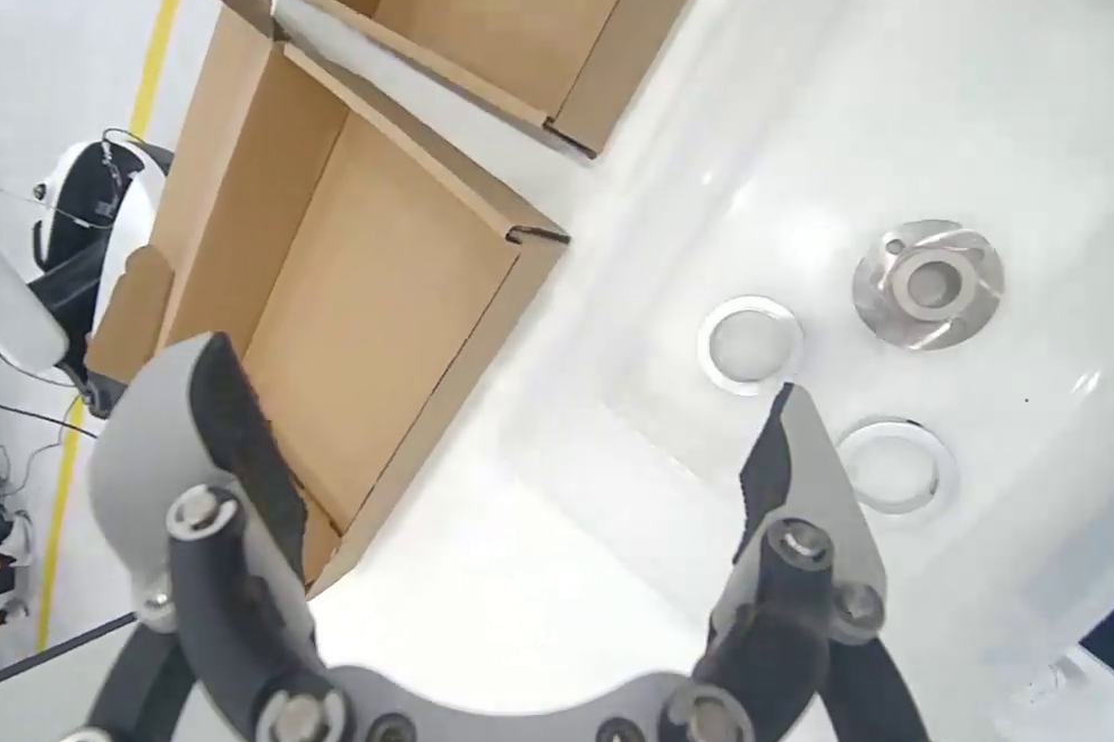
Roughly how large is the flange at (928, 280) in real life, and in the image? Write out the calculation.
Physical size ≈ 5.6 cm
Edge pixels: (928, 220), (928, 350)
Size in the image = 350 - 220 = 130 px
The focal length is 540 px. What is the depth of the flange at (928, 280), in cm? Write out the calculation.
Depth = focal length * physical size / size in the image = 540 * 5.6 / 130 = 23.3 cm
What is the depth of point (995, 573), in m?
0.229
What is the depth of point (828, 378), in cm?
25.4
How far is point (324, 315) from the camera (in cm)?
42.5
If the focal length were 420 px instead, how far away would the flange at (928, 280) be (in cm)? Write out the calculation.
Depth = focal length * physical size / size in the image = 420 * 5.6 / 130 = 18.1 cm
